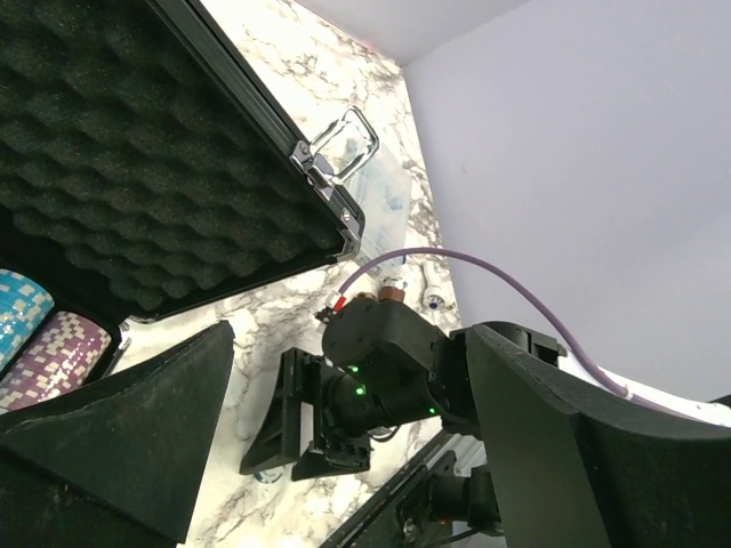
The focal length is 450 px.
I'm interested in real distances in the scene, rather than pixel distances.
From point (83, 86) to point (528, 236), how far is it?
80.1 cm

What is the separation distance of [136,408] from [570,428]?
0.080 m

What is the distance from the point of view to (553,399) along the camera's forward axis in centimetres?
8.4

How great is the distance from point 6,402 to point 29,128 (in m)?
0.156

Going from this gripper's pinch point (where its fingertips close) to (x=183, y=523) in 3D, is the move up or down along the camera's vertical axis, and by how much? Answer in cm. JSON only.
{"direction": "down", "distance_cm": 4.2}

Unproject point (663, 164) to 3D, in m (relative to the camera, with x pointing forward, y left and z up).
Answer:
(0.734, -0.488, 0.190)

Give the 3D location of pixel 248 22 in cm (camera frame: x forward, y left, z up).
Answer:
(56.6, 15.3, 32.8)

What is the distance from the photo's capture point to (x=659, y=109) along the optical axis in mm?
730

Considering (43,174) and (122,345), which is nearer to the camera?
(43,174)

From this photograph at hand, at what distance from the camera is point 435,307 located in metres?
0.798

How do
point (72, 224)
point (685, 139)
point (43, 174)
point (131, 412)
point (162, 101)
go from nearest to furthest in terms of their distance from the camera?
point (131, 412), point (162, 101), point (43, 174), point (72, 224), point (685, 139)

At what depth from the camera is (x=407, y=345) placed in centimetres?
31.7

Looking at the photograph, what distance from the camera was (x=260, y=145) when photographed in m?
0.204

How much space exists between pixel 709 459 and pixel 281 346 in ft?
1.574

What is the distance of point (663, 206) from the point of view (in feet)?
2.423

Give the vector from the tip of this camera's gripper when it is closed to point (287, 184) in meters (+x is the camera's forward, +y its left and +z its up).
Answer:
(0.069, 0.033, 0.065)

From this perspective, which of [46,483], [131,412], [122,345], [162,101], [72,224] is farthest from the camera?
[122,345]

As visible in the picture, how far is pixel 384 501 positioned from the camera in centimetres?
60.0

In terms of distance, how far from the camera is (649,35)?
2.384 ft

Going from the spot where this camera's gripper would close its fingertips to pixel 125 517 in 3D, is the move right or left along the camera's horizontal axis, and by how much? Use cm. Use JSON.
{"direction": "left", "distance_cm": 4.0}

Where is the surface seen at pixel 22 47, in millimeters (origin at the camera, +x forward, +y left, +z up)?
(189, 147, 99)

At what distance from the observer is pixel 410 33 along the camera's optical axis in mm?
841

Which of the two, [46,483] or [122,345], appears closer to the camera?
[46,483]

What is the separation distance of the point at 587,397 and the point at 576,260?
0.818m

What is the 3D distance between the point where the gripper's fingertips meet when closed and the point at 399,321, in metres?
0.173

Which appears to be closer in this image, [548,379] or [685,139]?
[548,379]

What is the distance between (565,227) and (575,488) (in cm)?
83.9
